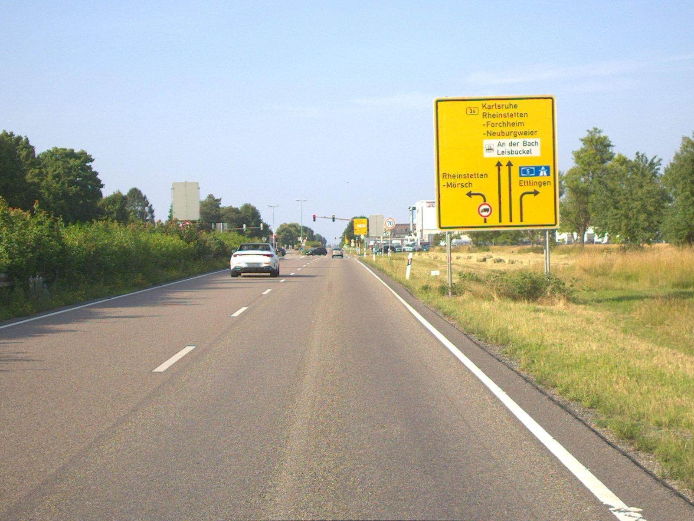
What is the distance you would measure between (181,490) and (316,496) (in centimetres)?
83

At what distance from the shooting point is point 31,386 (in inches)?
594

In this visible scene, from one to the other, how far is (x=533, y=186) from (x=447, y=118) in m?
2.67

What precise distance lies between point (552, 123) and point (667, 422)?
79.6 ft

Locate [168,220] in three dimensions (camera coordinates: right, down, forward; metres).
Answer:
(-8.28, -1.86, 69.13)

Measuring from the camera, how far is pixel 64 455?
10292mm

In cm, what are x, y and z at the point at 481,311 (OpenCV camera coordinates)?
(267, 101, 2955)

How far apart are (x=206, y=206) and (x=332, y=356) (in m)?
61.2

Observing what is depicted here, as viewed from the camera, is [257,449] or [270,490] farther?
[257,449]

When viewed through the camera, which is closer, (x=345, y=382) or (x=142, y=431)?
(x=142, y=431)

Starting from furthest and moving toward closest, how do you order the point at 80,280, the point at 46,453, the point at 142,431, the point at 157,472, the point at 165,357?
the point at 80,280
the point at 165,357
the point at 142,431
the point at 46,453
the point at 157,472

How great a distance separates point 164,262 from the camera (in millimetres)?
49199

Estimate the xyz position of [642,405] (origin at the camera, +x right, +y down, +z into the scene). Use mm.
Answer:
(2718, 1321, 13681)

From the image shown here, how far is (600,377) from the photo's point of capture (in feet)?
54.7

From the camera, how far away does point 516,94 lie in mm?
36586

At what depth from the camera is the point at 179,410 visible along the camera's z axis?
13074 mm

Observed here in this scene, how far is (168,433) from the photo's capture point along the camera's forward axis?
37.9ft

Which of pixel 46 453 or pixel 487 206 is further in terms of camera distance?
pixel 487 206

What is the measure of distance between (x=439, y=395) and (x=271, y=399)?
166cm

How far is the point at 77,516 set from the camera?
8097mm

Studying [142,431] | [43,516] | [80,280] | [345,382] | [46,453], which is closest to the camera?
[43,516]

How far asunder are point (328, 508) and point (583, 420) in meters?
4.62

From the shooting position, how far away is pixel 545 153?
36.4m
